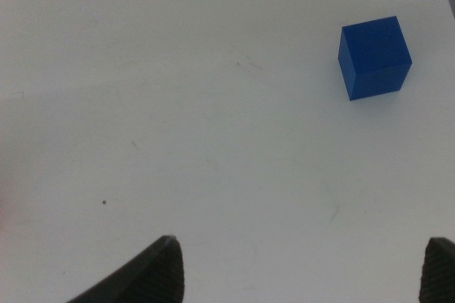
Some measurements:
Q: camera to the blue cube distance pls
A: Roughly 0.346 m.
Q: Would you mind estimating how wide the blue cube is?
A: Roughly 0.065 m.
